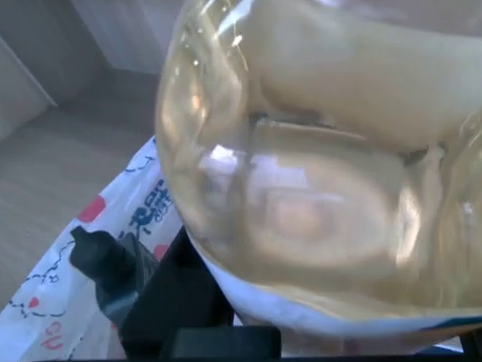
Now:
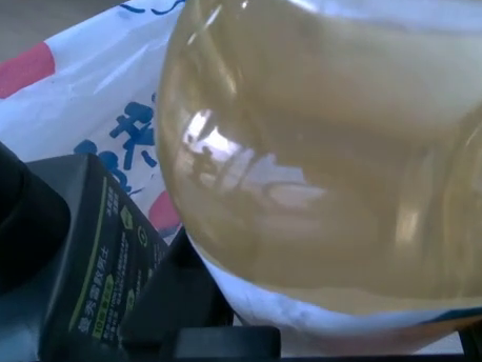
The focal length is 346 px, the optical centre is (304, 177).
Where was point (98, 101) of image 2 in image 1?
[125, 213]
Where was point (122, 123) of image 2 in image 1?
[134, 218]
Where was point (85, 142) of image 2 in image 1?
[121, 232]
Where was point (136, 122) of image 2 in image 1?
[140, 216]
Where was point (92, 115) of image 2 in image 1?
[123, 219]
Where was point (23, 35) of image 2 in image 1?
[27, 162]
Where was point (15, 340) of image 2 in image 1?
[131, 295]
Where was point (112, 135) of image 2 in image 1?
[130, 224]
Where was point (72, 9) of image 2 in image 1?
[55, 134]
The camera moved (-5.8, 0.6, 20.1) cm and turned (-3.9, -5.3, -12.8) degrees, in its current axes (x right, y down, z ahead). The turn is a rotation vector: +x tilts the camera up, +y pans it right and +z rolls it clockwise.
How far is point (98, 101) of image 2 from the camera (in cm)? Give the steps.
In image 1: (125, 213)
Lens distortion: small
Without the rotation = (125, 213) rotated by (3.9, 5.3, 12.8) degrees = (163, 153)
Shift in x = 163 - 98 = 65 px
Pixels from centre = 163 - 304 = -141 px
Depth = (focal length * move right - pixels from centre * move ahead) / shift = (346 * (-5.8) - (-141) * 20.1) / 65 = (-2006.8 - (-2834.1)) / 65 = 827.3 / 65 = 12.7 cm
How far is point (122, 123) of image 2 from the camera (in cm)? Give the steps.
In image 1: (134, 218)
Lens distortion: small
Without the rotation = (134, 218) rotated by (3.9, 5.3, 12.8) degrees = (170, 160)
Shift in x = 170 - 122 = 48 px
Pixels from centre = 170 - 304 = -134 px
Depth = (focal length * move right - pixels from centre * move ahead) / shift = (346 * (-5.8) - (-134) * 20.1) / 48 = (-2006.8 - (-2693.4)) / 48 = 686.6 / 48 = 14.3 cm
